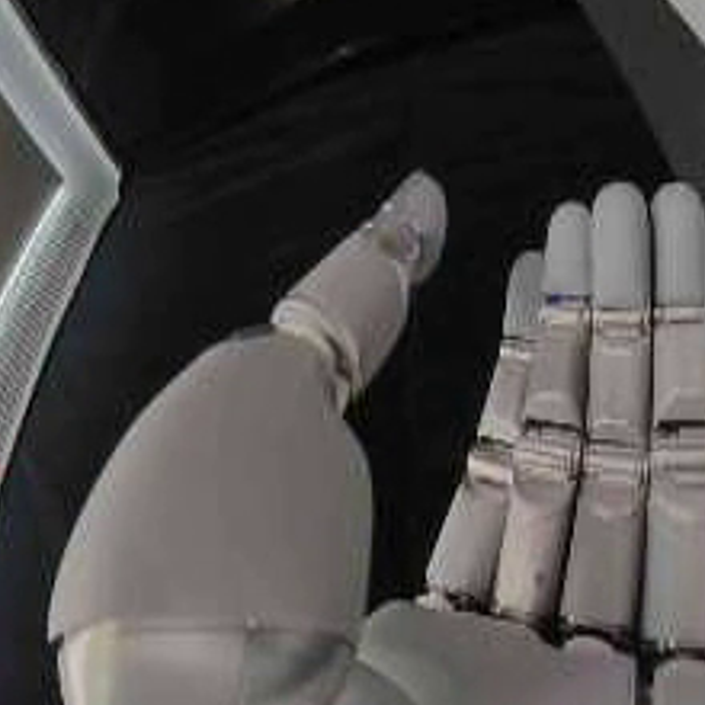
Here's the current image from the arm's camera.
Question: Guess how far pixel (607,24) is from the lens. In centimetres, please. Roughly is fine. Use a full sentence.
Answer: The range from the camera to pixel (607,24) is 44 cm.

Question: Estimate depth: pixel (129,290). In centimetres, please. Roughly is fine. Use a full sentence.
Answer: From the viewpoint of this photo, pixel (129,290) is 158 cm away.

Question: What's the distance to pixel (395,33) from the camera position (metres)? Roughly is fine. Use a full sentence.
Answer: Pixel (395,33) is at a depth of 1.24 m.

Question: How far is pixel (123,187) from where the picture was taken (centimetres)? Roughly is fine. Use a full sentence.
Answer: The camera is separated from pixel (123,187) by 207 cm.

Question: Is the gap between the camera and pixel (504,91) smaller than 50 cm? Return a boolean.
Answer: False

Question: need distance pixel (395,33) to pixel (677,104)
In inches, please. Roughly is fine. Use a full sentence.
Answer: The vector from pixel (395,33) to pixel (677,104) has a length of 45 in.

